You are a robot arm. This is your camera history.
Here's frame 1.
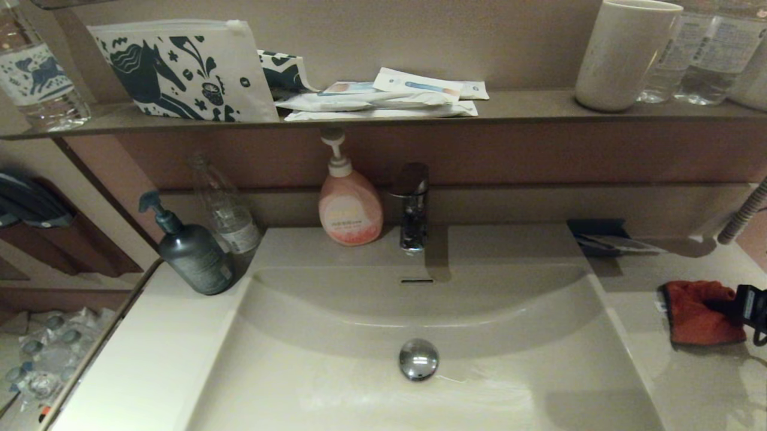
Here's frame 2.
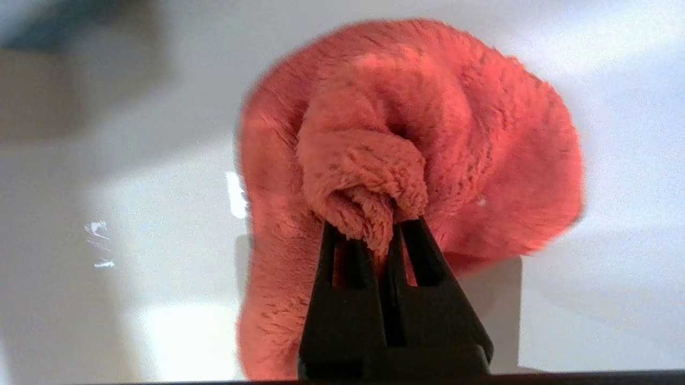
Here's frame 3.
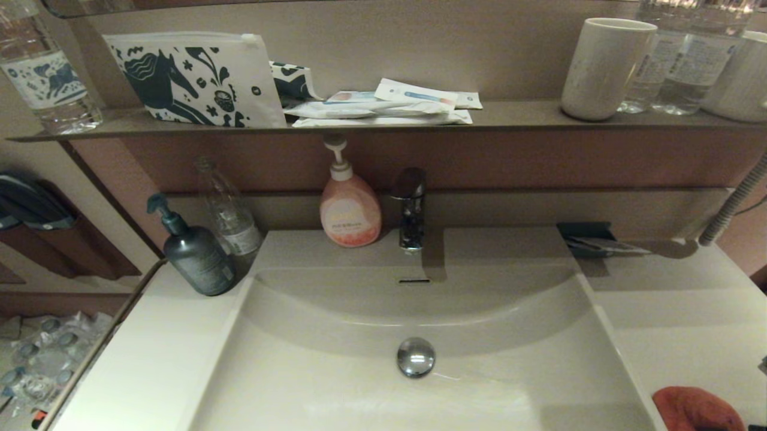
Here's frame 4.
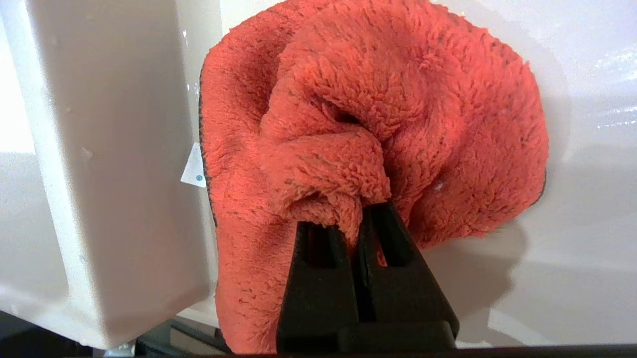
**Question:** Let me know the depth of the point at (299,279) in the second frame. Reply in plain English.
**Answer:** Estimated at 0.115 m.

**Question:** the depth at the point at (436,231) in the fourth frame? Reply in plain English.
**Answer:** Looks like 0.120 m.

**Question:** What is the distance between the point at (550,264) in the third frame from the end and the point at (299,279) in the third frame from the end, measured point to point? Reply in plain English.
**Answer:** I get 0.088 m.

